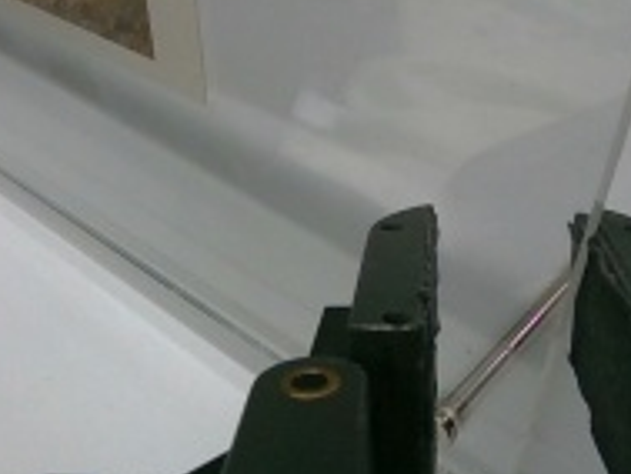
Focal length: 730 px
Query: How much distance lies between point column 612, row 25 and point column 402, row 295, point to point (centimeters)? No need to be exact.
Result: 16 centimetres.
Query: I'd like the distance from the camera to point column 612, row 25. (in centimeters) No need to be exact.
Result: 21 centimetres.
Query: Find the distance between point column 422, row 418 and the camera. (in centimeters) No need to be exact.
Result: 8 centimetres.
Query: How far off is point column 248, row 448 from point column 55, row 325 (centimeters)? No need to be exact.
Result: 15 centimetres.
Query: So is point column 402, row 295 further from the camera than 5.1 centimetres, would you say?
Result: Yes.
